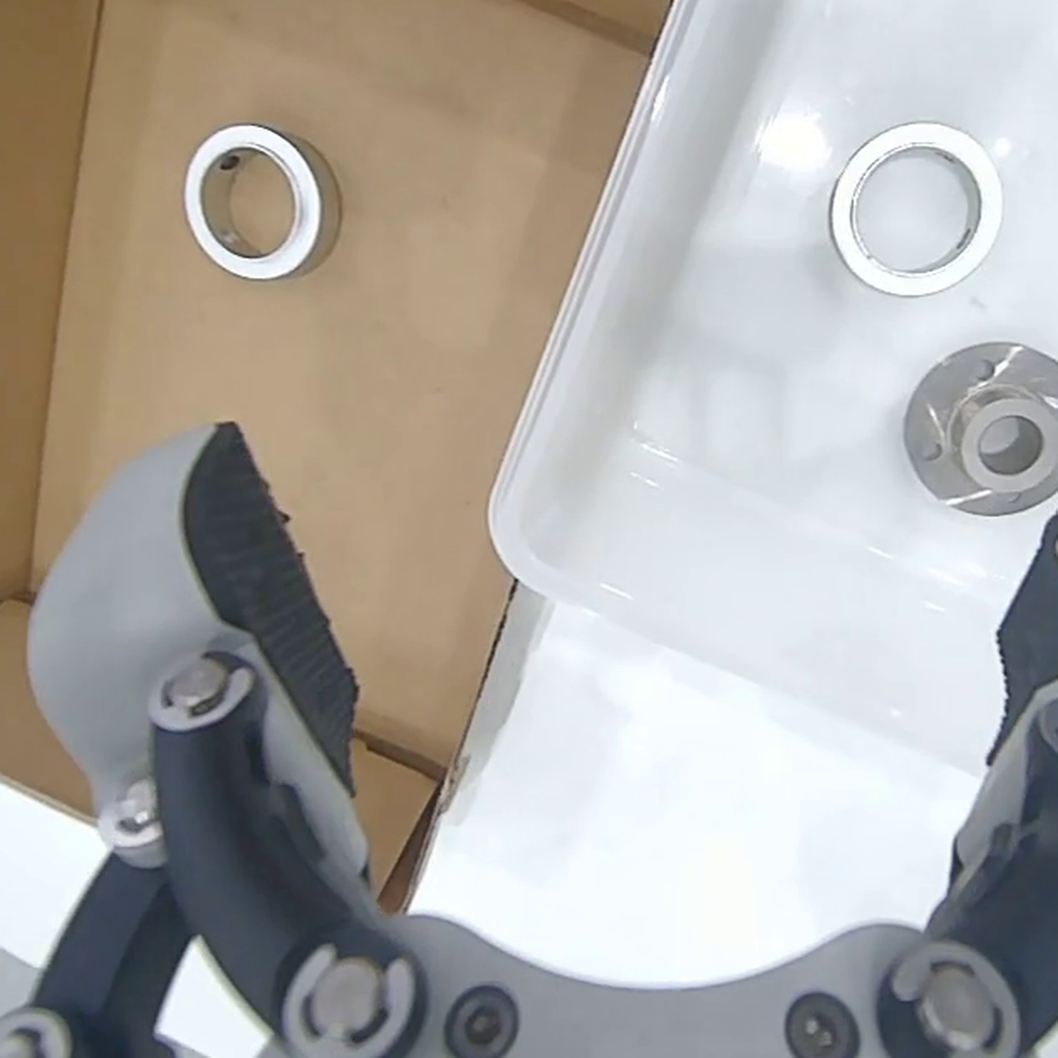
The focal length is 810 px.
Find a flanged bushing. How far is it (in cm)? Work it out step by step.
Pixel: (1000, 430)
Edges: (957, 350), (1034, 505)
Apparent span = sqrt((1034 - 957)^2 + (505 - 350)^2) = 173 px
Real span: about 5.4 cm
Distance = focal length * real span / apparent span = 810 * 5.4 / 173 = 25.3 cm
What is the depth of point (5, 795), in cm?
37.9
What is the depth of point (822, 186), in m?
0.247
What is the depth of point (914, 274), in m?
0.243
